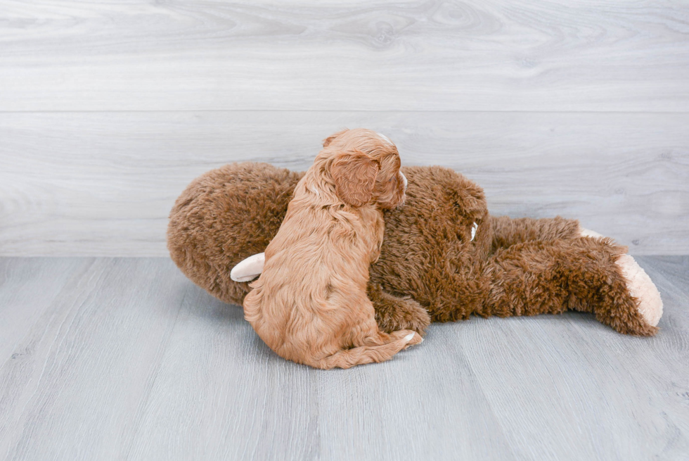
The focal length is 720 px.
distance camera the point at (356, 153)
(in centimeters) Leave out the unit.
76.9
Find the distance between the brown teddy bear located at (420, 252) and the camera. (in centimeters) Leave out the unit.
87.3
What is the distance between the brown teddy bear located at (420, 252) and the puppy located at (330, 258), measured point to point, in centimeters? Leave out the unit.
14.5
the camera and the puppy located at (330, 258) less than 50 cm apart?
Nope
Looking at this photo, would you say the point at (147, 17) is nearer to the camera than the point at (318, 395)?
Nope
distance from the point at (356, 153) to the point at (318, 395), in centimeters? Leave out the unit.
25.8
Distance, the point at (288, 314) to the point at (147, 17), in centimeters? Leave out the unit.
47.7
